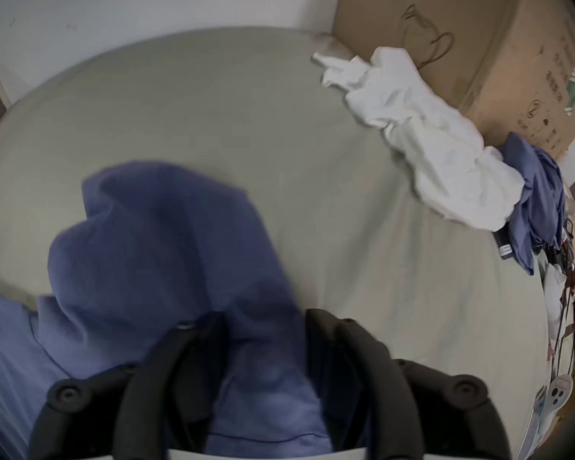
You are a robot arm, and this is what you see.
The scene depth at the spot at pixel <106, 125> is 6.6 inches.
The distance separating the spot at pixel <217, 42> and the spot at pixel <324, 306> is roughly 20.7 inches.
From the viewpoint, the spot at pixel <217, 42> is farther than the spot at pixel <324, 306> by approximately 8.2 inches.
The distance separating the spot at pixel <419, 76> and the spot at pixel <322, 115> is roughly 7.2 inches.
The estimated depth of the spot at pixel <419, 76> from the camera is 8.6 inches.
